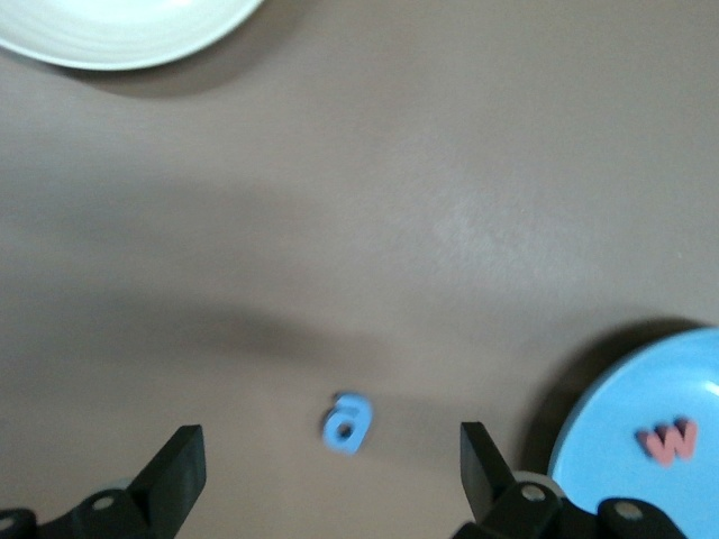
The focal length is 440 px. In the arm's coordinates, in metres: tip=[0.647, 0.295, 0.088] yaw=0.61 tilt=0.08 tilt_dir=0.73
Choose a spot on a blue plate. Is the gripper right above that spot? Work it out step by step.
Blue plate: at (652, 422)
Spot straight below the gripper: (329, 356)
Gap right in the image ≈ 0.204 m
Gap up in the image ≈ -0.051 m
Image right, in the arm's axes = (cos(yaw), sin(yaw)) = (cos(0.61), sin(0.61)) = (0.820, 0.573)
Image up, in the arm's axes = (-sin(yaw), cos(yaw)) = (-0.573, 0.820)
Move = gap right × image right + gap up × image up = 0.204 × (0.820, 0.573) + (-0.051) × (-0.573, 0.820) = (0.197, 0.075) m
New position = tip + move = (0.647, 0.295) + (0.197, 0.075) = (0.844, 0.370) m
Distance to move = √(0.197² + 0.075²) = 0.211 m
Lined up (within 0.02 m)? 0.211 ≥ 0.02, so no
